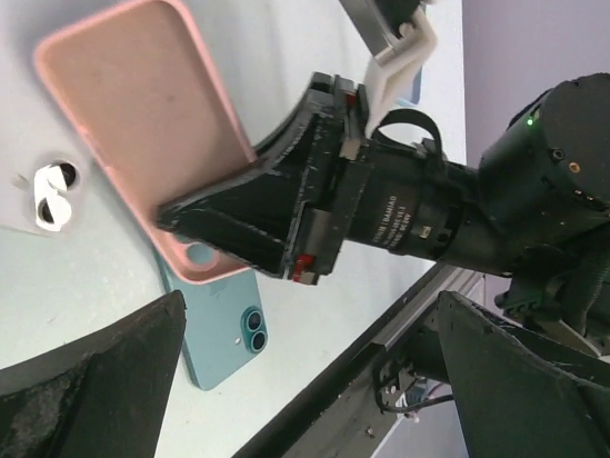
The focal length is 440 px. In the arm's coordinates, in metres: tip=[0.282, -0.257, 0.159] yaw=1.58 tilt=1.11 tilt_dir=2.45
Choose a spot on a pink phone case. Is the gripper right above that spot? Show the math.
Pink phone case: at (129, 71)
Spot straight below the gripper: (101, 262)
Offset right in the picture ≈ 0.004 m
Offset up in the picture ≈ 0.097 m
Picture right, in the arm's axes = (cos(yaw), sin(yaw)) = (cos(1.58), sin(1.58)) = (-0.009, 1.000)
Picture up, in the arm's axes = (-sin(yaw), cos(yaw)) = (-1.000, -0.009)
Move = offset right × picture right + offset up × picture up = 0.004 × (-0.009, 1.000) + 0.097 × (-1.000, -0.009) = (-0.097, 0.003) m
Goal = tip + move = (0.282, -0.257) + (-0.097, 0.003) = (0.185, -0.254) m
Distance to move = √((-0.097)² + 0.003²) = 0.097 m
Lined up (within 0.02 m)? 0.097 ≥ 0.02, so no
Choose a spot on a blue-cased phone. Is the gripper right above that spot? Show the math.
Blue-cased phone: at (226, 327)
Spot straight below the gripper: (101, 262)
Offset right in the picture ≈ 0.085 m
Offset up in the picture ≈ -0.058 m
Picture right, in the arm's axes = (cos(yaw), sin(yaw)) = (cos(1.58), sin(1.58)) = (-0.009, 1.000)
Picture up, in the arm's axes = (-sin(yaw), cos(yaw)) = (-1.000, -0.009)
Move = offset right × picture right + offset up × picture up = 0.085 × (-0.009, 1.000) + (-0.058) × (-1.000, -0.009) = (0.057, 0.086) m
Goal = tip + move = (0.282, -0.257) + (0.057, 0.086) = (0.339, -0.171) m
Distance to move = √(0.057² + 0.086²) = 0.103 m
Lined up (within 0.02 m)? 0.103 ≥ 0.02, so no
